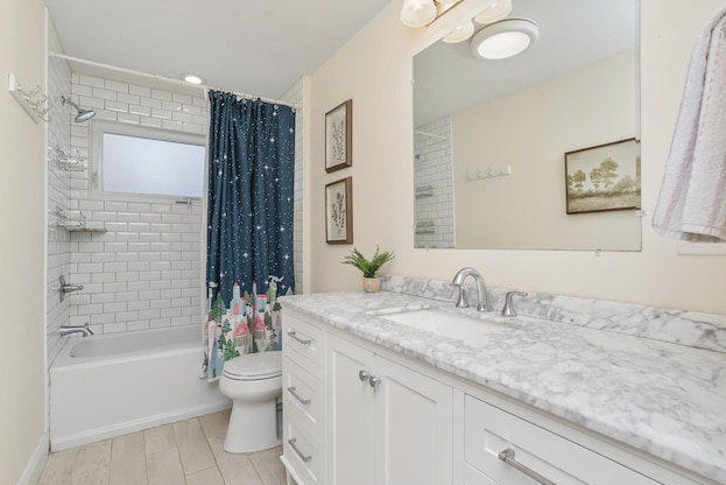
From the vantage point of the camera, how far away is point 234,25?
7.07ft

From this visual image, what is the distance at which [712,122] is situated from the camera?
63 centimetres

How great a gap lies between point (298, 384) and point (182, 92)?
278cm

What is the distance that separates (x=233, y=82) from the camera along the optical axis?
2.89 m

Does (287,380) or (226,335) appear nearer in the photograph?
(287,380)

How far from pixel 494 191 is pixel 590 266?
0.47 meters

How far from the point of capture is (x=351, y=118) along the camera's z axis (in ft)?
7.62

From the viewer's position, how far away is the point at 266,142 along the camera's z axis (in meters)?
2.70

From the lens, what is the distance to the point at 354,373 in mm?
1195

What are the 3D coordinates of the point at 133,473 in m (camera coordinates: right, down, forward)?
(-1.16, 1.17, 1.85)

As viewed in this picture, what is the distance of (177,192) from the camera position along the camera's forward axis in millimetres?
3241

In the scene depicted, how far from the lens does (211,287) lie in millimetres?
2420

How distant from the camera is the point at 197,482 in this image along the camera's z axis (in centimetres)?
178

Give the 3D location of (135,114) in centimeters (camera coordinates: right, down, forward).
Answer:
(-187, -105, 303)

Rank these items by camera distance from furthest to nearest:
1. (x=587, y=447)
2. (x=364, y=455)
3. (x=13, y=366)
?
(x=13, y=366)
(x=364, y=455)
(x=587, y=447)

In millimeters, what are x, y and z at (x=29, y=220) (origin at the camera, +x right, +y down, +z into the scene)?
(-1595, -103, 1758)

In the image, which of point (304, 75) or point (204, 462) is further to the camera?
point (304, 75)

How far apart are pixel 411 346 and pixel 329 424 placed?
2.06 feet

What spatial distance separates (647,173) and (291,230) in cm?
225

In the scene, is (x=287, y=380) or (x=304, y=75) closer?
(x=287, y=380)

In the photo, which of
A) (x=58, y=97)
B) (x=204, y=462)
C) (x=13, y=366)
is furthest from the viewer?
(x=58, y=97)

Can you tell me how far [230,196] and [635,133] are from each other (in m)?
2.25

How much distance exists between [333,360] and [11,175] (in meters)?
1.51
